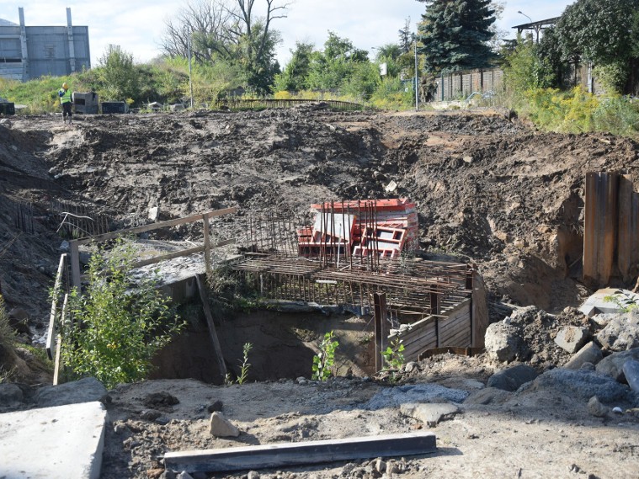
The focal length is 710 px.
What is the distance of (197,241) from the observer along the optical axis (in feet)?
50.0

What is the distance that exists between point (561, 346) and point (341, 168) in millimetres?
14387

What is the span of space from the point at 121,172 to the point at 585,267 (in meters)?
12.2

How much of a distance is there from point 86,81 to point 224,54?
23682 millimetres

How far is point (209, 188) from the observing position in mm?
18706

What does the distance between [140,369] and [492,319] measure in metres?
7.44

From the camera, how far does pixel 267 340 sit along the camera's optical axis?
11093 mm

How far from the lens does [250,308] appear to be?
1112 centimetres

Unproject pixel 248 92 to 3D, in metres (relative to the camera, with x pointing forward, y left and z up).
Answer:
(45.92, 4.59, 9.57)

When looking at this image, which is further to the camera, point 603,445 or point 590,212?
point 590,212

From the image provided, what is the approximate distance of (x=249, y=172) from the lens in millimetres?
19909

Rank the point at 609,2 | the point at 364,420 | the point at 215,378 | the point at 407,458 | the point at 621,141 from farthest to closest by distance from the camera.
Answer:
the point at 609,2 → the point at 621,141 → the point at 215,378 → the point at 364,420 → the point at 407,458

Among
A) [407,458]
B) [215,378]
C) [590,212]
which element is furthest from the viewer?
[590,212]

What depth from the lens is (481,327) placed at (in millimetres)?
11630

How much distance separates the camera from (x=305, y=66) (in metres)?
57.7

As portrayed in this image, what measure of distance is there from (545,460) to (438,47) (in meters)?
36.4

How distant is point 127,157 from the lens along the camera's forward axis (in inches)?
801

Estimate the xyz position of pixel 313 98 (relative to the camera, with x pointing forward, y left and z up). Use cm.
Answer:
(4198, 35, 841)

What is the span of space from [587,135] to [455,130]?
216 inches

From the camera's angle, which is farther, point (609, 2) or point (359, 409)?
point (609, 2)

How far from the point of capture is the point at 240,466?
12.7ft

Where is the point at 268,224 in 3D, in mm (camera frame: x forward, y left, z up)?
(16459, 1177, 353)

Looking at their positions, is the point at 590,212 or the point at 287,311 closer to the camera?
the point at 287,311
